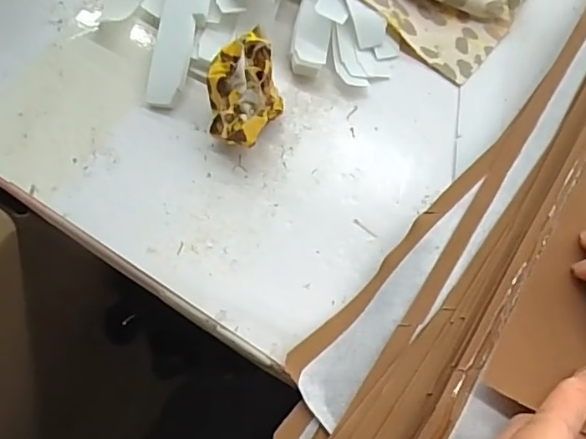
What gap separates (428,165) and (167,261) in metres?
0.157

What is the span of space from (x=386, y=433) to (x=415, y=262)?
82mm

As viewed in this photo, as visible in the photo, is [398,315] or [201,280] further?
[201,280]

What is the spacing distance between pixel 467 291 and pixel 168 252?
0.508ft

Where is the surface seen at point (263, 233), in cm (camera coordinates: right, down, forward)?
(-1.6, 0.8, 29.8)

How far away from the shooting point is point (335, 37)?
0.328 m

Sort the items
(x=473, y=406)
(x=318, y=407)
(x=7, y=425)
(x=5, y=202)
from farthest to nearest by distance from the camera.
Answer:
1. (x=7, y=425)
2. (x=5, y=202)
3. (x=318, y=407)
4. (x=473, y=406)

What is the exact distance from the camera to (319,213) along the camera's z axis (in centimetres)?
30.1

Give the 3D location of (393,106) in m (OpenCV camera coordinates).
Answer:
(0.061, -0.068, 0.324)

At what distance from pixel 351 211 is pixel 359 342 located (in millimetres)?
76

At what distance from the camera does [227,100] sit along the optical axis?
11.42 inches

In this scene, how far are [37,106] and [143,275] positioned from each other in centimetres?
12.2

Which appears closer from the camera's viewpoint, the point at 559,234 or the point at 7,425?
the point at 559,234

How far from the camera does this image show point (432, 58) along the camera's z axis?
0.331 meters

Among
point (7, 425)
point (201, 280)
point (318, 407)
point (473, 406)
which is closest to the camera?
point (473, 406)

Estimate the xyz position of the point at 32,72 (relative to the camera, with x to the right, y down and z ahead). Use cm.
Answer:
(-15.5, -8.8, 32.7)

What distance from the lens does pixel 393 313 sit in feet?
0.854

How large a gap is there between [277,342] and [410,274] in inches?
3.02

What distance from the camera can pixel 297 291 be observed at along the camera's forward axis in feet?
0.941

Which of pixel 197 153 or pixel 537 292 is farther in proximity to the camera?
pixel 197 153

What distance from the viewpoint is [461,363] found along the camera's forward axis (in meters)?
0.232

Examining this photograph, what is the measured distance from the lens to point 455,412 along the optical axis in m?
0.223

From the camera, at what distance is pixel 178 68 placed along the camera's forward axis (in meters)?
0.317
